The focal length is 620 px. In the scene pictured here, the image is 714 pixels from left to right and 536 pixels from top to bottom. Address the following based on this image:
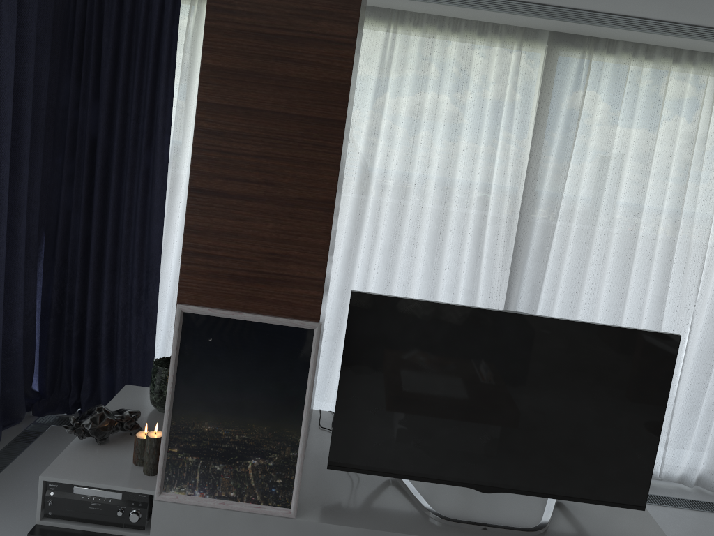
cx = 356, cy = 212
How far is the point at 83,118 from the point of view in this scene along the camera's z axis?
3446 millimetres

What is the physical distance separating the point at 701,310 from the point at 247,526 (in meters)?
2.87

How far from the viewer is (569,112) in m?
3.47

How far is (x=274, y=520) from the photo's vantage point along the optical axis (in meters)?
2.16

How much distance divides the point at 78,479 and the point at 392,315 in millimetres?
1275

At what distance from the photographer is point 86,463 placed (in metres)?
2.33

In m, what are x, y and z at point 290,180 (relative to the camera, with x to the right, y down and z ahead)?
(-0.22, -0.11, 2.07)

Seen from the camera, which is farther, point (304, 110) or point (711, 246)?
point (711, 246)

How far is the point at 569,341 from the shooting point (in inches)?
89.8

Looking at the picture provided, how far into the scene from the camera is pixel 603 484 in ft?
7.71

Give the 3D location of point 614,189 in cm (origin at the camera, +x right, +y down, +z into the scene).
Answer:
(148, -13, 353)

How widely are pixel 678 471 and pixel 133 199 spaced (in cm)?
363

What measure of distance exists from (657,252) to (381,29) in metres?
2.06

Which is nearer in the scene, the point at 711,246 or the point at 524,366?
the point at 524,366

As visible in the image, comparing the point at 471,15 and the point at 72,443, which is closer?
the point at 72,443

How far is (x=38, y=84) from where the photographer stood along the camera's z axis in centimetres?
325

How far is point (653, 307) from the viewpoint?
3622 millimetres

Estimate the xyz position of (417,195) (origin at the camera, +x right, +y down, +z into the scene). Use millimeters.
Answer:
(351, -100, 3588)

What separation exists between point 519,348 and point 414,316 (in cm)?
41

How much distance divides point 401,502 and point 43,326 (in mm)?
2418

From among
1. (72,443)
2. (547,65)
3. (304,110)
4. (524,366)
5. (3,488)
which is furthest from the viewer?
(547,65)

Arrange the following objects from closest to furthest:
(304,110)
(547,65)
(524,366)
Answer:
(304,110), (524,366), (547,65)

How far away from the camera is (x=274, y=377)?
2.14 m
